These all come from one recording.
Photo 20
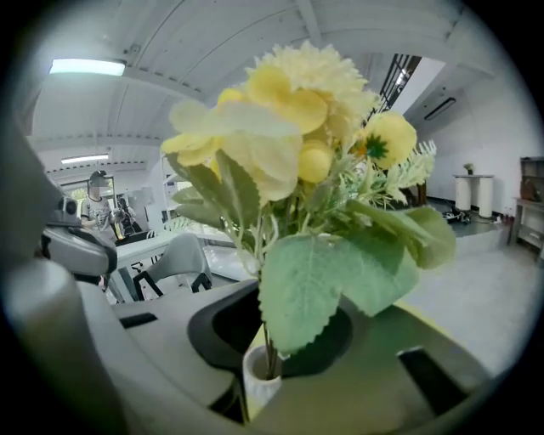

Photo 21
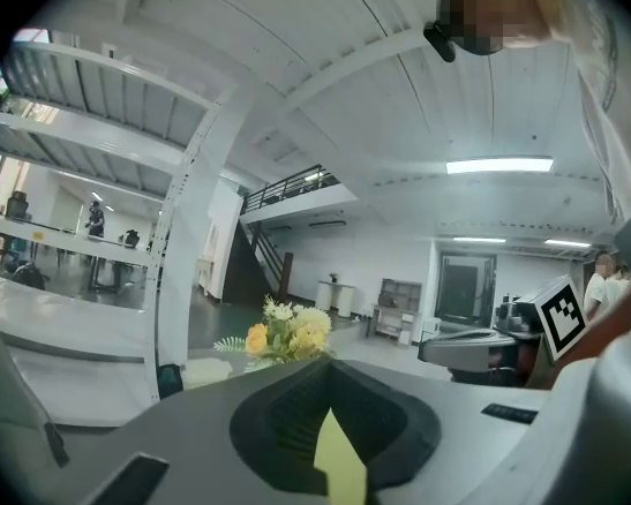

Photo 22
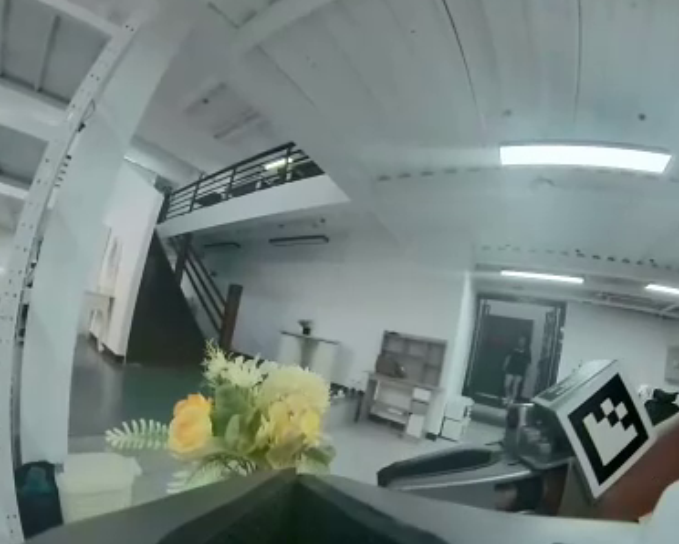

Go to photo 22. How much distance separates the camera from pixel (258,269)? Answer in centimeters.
Roughly 542.0 cm.
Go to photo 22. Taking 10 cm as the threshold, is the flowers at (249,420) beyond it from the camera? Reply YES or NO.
YES
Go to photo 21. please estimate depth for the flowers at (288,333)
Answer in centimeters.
It's 27.9 cm away.
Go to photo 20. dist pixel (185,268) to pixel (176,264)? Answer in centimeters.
My estimate is 7.9 cm.
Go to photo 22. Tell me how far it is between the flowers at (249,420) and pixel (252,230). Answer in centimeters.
I'd say 570.0 cm.
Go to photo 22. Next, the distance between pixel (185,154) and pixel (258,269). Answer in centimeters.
Around 441.6 cm.
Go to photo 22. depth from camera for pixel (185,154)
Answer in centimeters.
685.1 cm or so.
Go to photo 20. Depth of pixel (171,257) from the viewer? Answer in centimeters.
Roughly 72.8 cm from the viewpoint.
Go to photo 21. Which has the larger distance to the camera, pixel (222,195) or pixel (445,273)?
Pixel (445,273) is further away.
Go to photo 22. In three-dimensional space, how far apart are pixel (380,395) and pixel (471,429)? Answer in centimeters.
175.8 cm or so.
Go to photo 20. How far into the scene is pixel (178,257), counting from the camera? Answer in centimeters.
Roughly 73.7 cm.
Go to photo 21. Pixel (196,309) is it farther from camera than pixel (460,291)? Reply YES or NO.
NO
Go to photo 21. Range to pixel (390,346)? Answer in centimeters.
I'd say 280.2 cm.
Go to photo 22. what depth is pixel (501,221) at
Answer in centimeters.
That's 340.0 cm.
